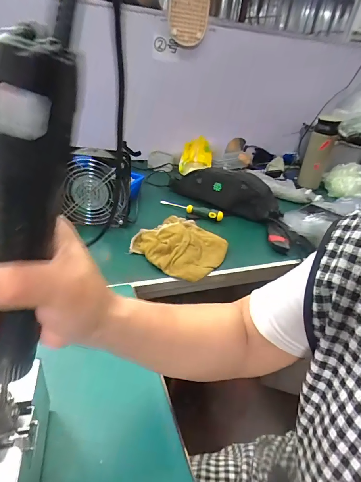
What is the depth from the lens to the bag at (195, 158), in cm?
92.5
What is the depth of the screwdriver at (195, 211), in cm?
72.3
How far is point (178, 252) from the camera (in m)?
0.567
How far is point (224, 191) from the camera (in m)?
0.707
